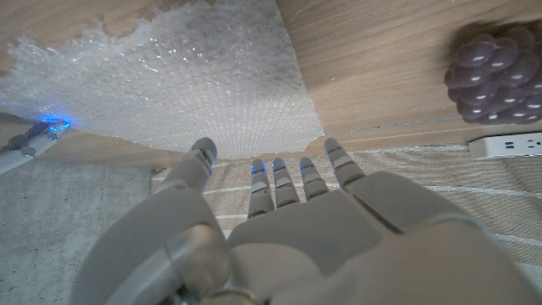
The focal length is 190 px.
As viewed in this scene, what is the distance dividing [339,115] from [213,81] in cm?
20.3

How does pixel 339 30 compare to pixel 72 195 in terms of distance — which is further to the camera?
pixel 72 195

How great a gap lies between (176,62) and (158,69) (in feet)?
0.07

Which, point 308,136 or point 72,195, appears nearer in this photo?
point 308,136

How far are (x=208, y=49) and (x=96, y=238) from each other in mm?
1044

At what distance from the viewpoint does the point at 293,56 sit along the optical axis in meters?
0.17

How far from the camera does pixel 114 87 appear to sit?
0.676ft

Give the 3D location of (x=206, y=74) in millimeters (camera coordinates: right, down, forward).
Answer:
(-64, -70, 189)

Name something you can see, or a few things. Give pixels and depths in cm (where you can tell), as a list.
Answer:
- bubble wrap (177, 75): 18.8 cm
- grapes (499, 75)

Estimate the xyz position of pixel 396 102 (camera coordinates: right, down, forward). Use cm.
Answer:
(17.5, -6.3, 27.2)

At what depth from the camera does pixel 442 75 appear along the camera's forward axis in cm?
20.8

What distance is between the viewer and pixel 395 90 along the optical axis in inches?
9.31

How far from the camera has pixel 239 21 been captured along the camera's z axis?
0.433 ft

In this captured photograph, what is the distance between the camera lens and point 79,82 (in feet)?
0.64

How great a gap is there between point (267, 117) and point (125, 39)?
0.20 m

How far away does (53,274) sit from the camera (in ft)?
2.22

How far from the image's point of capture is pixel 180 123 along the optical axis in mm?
324

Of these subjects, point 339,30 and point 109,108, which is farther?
point 109,108
